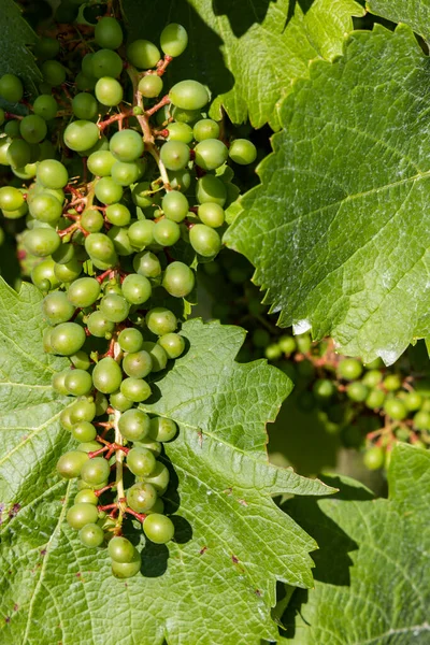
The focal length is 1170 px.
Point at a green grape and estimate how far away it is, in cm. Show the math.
Pixel: (106, 375)
Endpoints: (106, 356), (106, 393)
Span in the image = 393 − 356 = 37 px
Actual span ≈ 1.1 cm
Depth = focal length × actual span ÷ span in the image = 1170 × 1.1 ÷ 37 = 34.8 cm
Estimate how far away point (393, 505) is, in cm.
42.4
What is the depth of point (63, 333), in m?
0.341
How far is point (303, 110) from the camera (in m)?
0.342
